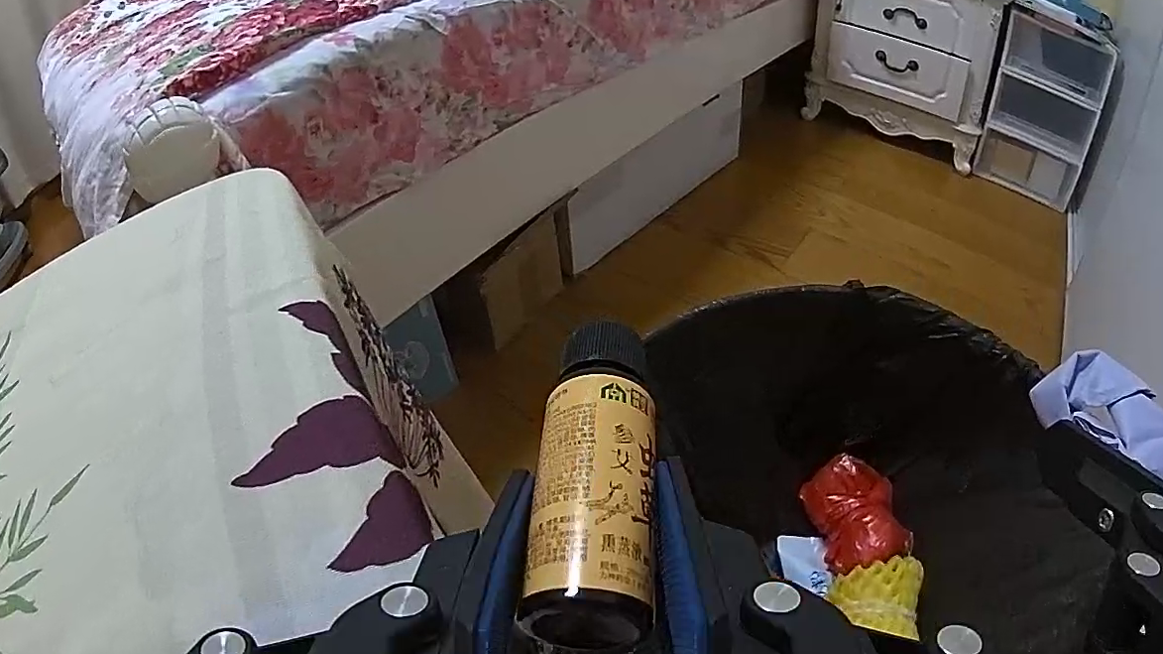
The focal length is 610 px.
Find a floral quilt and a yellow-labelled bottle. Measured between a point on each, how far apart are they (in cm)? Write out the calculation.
Floral quilt: pixel (357, 50), depth ≈ 57.3 cm
Yellow-labelled bottle: pixel (588, 547), depth ≈ 9.7 cm
Gap in the image plane ≈ 42.5 cm
Depth gap = 57.3 − 9.7 = 47.6 cm
Distance = √(gap in the image plane² + depth gap²) = √(42.5² + 47.6²) = 63.8 cm
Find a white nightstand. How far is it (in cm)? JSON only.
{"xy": [908, 32], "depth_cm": 133.6}
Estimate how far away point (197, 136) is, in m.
0.428
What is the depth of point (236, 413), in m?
0.180
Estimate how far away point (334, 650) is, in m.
0.065
